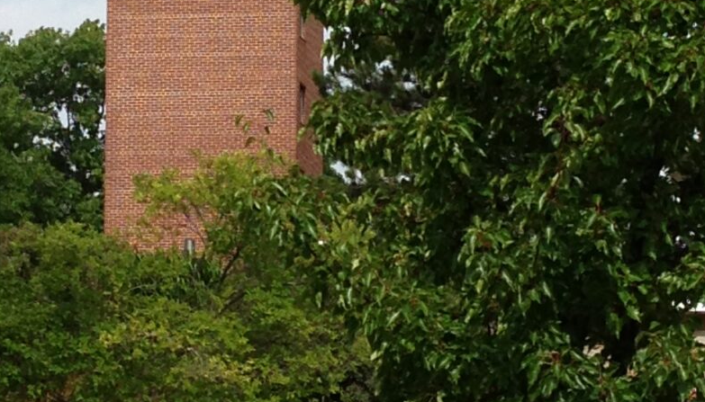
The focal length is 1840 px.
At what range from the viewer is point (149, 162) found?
4414cm

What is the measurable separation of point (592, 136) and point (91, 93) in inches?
2305

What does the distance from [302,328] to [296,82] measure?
22.8 metres

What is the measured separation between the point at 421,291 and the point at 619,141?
141 centimetres

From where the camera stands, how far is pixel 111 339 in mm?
20312

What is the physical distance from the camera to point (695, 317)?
1038 cm

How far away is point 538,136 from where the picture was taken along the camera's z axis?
36.8ft

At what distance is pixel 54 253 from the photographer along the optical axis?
2132 cm

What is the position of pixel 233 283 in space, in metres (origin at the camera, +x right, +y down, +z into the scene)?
(-1.46, 1.02, 22.61)

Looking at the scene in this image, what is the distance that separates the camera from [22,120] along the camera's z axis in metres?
60.4

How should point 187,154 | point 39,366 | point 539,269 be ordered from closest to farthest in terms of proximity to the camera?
point 539,269 < point 39,366 < point 187,154

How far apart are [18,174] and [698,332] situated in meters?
28.8

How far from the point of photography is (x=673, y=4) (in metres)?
9.76

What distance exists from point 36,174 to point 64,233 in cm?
3886

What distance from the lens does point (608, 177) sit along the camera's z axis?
1042cm

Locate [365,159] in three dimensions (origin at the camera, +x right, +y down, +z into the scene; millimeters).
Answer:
(79, -260, 11576)

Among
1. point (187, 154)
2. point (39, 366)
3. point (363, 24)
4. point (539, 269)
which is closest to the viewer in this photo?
point (539, 269)

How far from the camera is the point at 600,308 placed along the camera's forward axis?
10.3m

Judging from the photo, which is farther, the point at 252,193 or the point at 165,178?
the point at 165,178

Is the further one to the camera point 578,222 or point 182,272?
point 182,272

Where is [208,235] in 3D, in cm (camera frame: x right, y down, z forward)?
(-178, 42, 2269)

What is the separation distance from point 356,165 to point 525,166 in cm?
151

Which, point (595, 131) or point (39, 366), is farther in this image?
point (39, 366)
